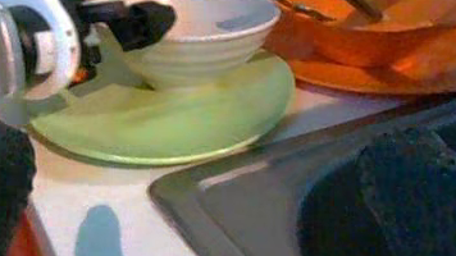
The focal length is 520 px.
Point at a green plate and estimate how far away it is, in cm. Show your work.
Location: (109, 119)
Edges: (30, 111), (286, 107)
Size in the image = √((286 - 30)² + (111 - 107)²) = 256 px
Real size ≈ 19.8 cm
Depth = focal length × real size / size in the image = 520 × 19.8 / 256 = 40.2 cm
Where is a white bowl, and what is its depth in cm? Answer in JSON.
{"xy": [209, 39], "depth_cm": 36.6}
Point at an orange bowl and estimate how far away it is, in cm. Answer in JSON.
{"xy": [419, 10], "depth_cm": 51.1}
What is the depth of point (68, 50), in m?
0.292
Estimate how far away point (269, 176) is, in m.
0.328
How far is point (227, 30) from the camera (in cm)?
45.6
